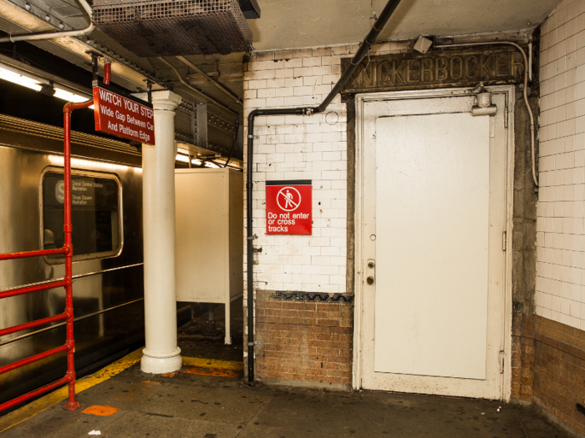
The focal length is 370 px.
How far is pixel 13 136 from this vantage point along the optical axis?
3.56 meters

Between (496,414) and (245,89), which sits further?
(245,89)

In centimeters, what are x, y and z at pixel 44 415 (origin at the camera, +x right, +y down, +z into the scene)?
(-214, 170, 321)

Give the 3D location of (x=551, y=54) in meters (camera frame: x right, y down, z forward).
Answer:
(2.23, -1.41, 3.19)

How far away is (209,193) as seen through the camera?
490 centimetres

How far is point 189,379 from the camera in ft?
13.0

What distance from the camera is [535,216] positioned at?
3.38m

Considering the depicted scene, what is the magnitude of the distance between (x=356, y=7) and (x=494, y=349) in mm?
3252

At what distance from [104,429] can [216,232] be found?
8.13 feet

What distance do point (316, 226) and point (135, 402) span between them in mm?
2373

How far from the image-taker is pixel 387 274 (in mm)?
3609

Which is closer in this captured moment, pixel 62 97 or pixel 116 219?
pixel 62 97

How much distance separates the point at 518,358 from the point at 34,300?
15.6 ft

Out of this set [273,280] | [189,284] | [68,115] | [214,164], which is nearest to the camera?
[68,115]

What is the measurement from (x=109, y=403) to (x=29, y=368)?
1014 mm

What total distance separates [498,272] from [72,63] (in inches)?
185

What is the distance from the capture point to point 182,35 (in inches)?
93.0

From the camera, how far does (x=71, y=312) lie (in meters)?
3.22

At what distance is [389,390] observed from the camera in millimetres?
3635

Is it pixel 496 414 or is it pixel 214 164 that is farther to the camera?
pixel 214 164

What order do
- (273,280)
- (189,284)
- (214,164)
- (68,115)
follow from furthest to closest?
(214,164) → (189,284) → (273,280) → (68,115)

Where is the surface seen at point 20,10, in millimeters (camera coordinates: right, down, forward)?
(-1888, -1450, 2582)

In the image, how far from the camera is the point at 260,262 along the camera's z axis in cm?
385
